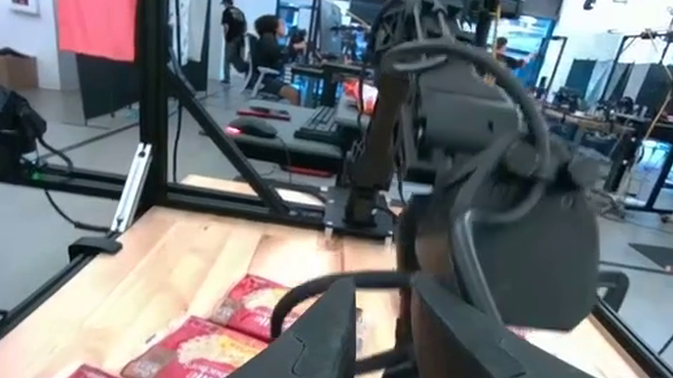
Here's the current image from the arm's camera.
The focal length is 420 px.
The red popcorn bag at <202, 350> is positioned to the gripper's left.
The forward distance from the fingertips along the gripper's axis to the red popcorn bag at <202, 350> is twenty-five centimetres.
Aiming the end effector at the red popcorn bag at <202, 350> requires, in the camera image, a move down.
